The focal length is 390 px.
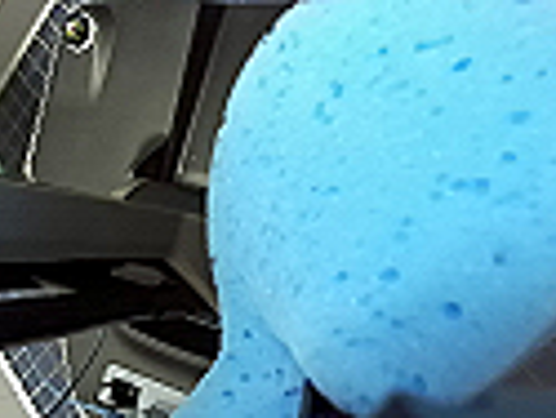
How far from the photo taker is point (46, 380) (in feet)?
3.02

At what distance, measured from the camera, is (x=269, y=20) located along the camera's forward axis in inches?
19.15

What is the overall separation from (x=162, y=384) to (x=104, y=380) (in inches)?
3.20

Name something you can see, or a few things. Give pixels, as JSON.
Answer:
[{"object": "sponge", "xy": [415, 188]}]

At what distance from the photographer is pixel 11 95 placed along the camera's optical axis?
3.304 ft

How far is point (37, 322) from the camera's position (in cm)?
19.6

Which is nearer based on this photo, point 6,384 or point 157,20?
point 157,20

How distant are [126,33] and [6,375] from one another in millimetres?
935

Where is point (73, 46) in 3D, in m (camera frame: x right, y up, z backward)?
(-0.276, 0.219, -0.525)

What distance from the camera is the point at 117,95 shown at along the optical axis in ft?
1.66

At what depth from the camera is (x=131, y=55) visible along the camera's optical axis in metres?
0.50

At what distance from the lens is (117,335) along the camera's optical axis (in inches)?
18.23

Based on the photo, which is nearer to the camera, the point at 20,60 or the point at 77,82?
the point at 77,82

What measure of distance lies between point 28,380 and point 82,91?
791 mm

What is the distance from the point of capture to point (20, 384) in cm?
96.2

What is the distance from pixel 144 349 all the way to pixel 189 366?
6.1 centimetres

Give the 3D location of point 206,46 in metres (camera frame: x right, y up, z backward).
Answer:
(-0.089, 0.205, -0.491)
